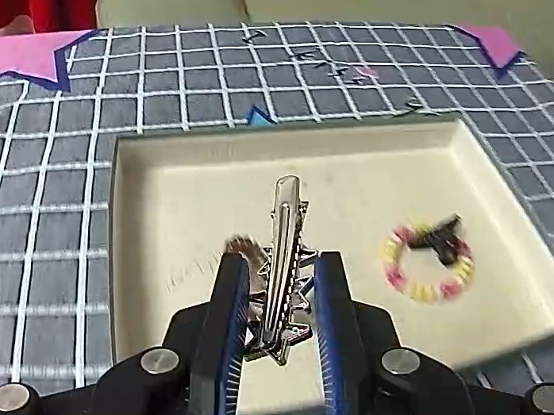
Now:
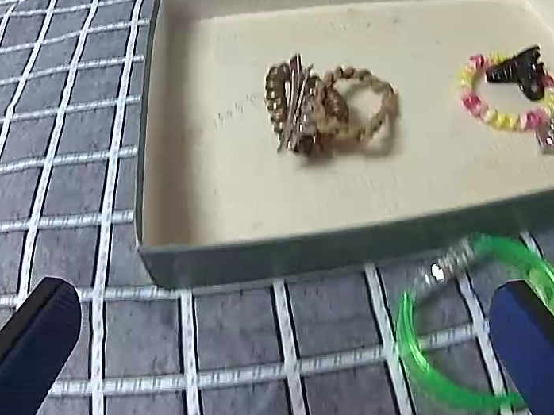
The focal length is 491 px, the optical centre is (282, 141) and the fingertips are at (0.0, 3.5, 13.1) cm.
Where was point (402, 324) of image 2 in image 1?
out of view
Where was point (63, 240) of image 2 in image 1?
[43, 388]
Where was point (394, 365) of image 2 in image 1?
out of view
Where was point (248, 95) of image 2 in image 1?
[201, 256]
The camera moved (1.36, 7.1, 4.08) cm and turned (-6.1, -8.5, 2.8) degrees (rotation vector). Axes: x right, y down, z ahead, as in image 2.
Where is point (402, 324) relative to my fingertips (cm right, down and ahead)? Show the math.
Same point in image 1: out of view, so can't triangulate
Depth ≈ 17.7 cm
Right of the camera ≈ 4.7 cm
Down from the camera ≈ 7.1 cm
From the fingertips = (right, down, depth) - fingertips = (4.7, 7.1, 17.7) - (0.0, 3.5, 13.1) = (4.7, 3.6, 4.6) cm
Between the fingers? no
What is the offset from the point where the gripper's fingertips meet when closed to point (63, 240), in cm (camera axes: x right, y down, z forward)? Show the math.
Same point in image 1: (43, 388)
Lens distortion: too large to triangulate
Depth ≈ 21.6 cm
Right of the camera ≈ -10.6 cm
Down from the camera ≈ 4.7 cm
From the fingertips = (right, down, depth) - fingertips = (-10.6, 4.7, 21.6) - (0.0, 3.5, 13.1) = (-10.6, 1.2, 8.5) cm
Between the fingers? no
